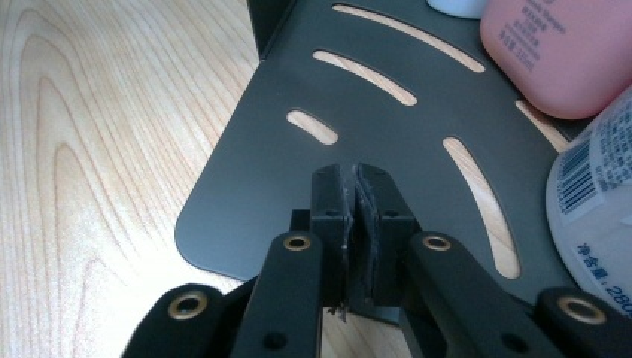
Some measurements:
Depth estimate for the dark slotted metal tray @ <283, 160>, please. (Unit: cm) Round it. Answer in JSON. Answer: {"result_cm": 13}
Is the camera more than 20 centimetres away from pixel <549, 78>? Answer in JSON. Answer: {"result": false}
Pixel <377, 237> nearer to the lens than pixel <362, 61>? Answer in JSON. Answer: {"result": true}
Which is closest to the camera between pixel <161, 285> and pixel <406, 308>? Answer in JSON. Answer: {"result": "pixel <406, 308>"}
